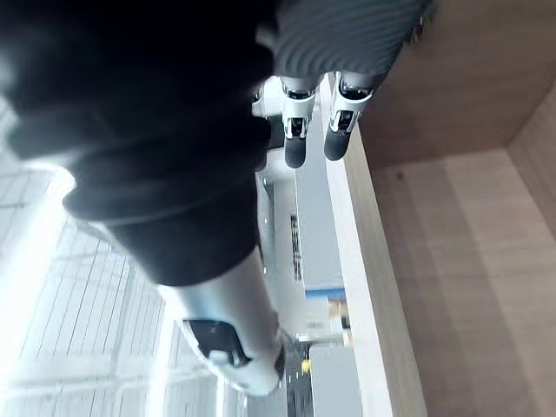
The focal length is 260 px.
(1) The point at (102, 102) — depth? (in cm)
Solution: 4.8 centimetres.
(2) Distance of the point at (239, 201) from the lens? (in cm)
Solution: It's 9.2 centimetres away.
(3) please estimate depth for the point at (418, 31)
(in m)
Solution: Its depth is about 0.362 metres.
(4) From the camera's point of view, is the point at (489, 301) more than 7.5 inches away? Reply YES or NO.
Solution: YES
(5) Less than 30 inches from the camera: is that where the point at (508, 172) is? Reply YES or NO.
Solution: YES
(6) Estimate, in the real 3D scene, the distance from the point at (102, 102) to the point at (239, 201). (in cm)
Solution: Just about 5.1 centimetres.
